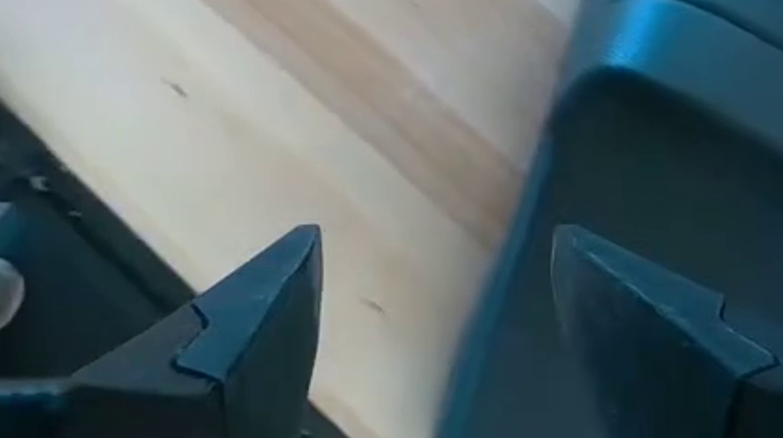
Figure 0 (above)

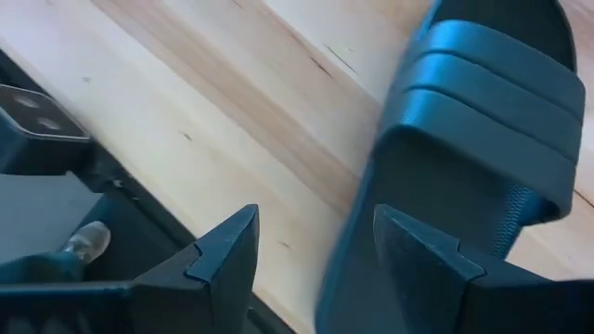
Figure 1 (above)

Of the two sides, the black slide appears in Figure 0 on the right.
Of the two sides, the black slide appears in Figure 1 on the right.
